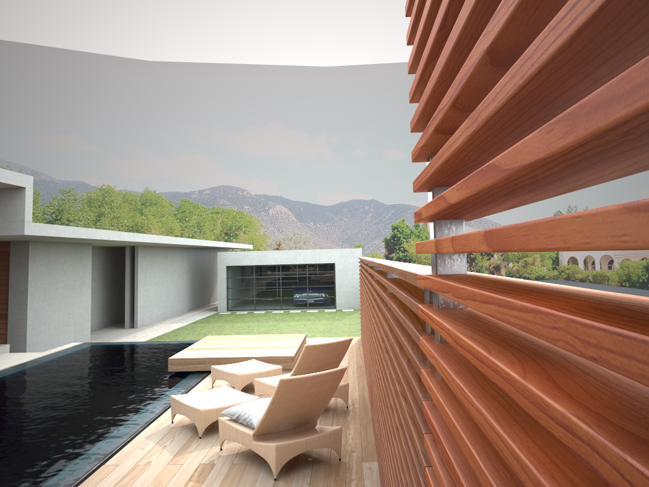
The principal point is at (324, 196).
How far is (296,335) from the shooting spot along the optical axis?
434 inches

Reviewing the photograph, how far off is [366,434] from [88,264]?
43.4ft

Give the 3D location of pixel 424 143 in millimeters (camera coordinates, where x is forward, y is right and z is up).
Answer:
(1322, 236, 125)

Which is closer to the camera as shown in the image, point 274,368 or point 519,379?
point 519,379

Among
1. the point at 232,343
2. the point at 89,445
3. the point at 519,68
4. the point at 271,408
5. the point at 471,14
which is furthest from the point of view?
the point at 232,343

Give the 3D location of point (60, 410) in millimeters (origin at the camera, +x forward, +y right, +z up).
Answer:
(6880, -3242, -2629)

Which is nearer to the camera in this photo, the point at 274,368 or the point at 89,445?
the point at 89,445

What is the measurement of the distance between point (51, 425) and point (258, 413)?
9.25ft

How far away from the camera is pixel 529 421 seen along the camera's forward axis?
2.45ft

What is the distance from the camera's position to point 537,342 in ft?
2.84

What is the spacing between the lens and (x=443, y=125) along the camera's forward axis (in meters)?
1.13

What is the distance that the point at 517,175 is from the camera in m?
0.63

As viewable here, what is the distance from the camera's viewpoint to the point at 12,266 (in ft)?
44.4

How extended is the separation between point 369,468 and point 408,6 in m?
4.23

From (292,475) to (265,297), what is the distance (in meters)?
21.9

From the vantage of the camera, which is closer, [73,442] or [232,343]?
[73,442]

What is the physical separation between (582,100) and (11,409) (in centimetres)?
817

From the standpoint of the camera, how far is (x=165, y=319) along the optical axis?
23037 millimetres

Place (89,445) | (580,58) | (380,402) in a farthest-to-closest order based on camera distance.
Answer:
(89,445) → (380,402) → (580,58)

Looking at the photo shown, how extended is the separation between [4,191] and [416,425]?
11171mm

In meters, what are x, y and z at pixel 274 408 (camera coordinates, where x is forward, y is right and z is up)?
(4.66, -0.41, -1.76)

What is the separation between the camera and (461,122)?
1107 millimetres

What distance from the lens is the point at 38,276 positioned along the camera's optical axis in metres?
13.9
